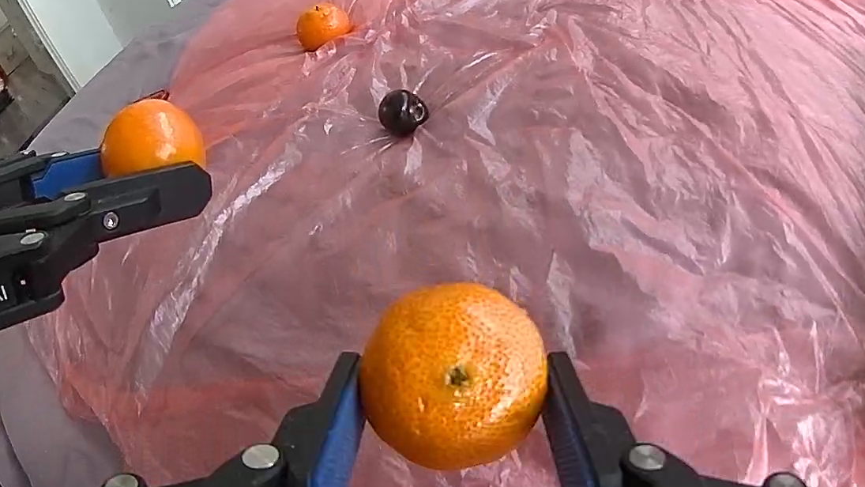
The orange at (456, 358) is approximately 4 centimetres in width.
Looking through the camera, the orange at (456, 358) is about 10 centimetres away.
